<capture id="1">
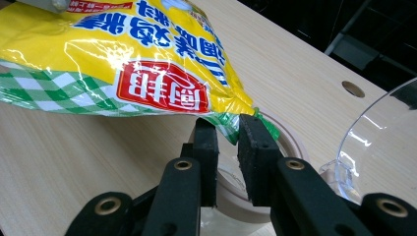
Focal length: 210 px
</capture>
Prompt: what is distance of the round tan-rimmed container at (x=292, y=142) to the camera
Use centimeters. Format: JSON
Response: {"estimate_cm": 14.0}

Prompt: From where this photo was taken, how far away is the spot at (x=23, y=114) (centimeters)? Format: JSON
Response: {"estimate_cm": 20.7}

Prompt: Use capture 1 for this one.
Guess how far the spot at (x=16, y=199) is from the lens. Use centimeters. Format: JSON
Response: {"estimate_cm": 16.1}

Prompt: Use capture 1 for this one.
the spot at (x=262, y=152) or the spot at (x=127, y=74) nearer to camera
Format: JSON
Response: {"estimate": "spot at (x=262, y=152)"}

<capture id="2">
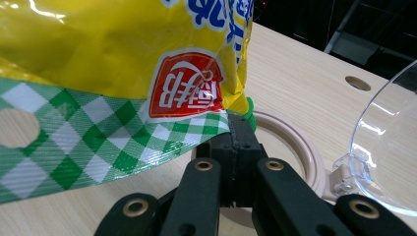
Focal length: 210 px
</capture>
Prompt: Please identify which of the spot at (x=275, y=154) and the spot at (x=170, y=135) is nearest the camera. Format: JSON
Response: {"estimate": "spot at (x=170, y=135)"}

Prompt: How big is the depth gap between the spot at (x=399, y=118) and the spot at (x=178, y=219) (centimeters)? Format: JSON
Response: {"estimate_cm": 6.4}

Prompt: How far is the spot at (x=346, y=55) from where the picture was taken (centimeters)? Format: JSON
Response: {"estimate_cm": 143.1}

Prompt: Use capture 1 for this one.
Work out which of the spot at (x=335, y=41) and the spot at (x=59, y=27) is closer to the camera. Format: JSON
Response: {"estimate": "spot at (x=59, y=27)"}

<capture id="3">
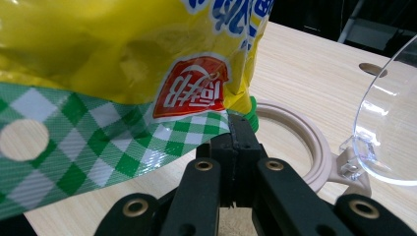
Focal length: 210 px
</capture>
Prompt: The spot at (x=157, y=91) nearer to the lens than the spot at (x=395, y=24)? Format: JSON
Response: {"estimate": true}

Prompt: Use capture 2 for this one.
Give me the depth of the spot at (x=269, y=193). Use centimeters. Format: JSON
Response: {"estimate_cm": 6.2}

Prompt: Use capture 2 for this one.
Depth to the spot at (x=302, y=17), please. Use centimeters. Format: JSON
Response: {"estimate_cm": 165.6}

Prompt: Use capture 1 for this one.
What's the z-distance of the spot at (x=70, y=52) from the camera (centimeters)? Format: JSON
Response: {"estimate_cm": 8.9}

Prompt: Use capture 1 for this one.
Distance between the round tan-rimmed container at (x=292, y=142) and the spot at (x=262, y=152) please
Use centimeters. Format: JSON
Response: {"estimate_cm": 7.6}

